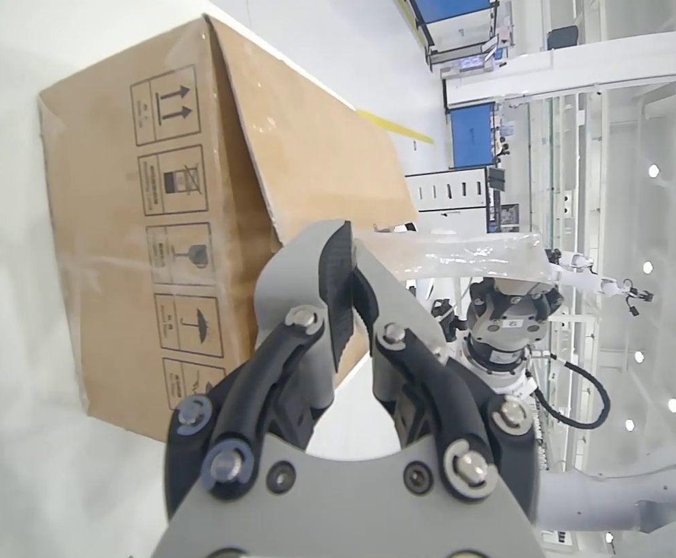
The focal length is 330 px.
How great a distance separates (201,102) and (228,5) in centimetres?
140.6

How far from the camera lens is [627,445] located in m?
6.582

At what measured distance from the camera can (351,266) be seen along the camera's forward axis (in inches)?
4.87

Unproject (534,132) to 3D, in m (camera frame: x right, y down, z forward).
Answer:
(4.115, -3.052, 6.329)

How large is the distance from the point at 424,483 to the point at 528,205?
8.096 m

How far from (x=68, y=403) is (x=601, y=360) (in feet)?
28.437

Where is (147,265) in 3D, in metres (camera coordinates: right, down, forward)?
(-0.109, -0.008, 0.188)

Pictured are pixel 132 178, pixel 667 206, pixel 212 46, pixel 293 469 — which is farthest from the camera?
pixel 667 206

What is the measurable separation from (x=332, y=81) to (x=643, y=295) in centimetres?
214.8

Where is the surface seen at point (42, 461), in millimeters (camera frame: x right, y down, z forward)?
(-206, 128, 231)

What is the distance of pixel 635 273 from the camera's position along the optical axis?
19.951 ft

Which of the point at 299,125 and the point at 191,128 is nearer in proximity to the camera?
the point at 191,128

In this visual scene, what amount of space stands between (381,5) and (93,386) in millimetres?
3605

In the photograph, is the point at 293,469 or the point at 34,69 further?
the point at 34,69

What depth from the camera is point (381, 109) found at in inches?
109.40

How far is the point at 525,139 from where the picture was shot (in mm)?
6390

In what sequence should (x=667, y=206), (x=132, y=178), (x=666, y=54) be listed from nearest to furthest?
(x=132, y=178), (x=666, y=54), (x=667, y=206)

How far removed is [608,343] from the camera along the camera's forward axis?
6.450 m

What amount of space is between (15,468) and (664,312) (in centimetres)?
869.8

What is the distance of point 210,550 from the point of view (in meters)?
0.058

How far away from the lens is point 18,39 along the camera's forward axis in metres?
0.192

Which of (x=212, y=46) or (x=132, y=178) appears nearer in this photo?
(x=212, y=46)

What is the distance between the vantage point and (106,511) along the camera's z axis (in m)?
0.271
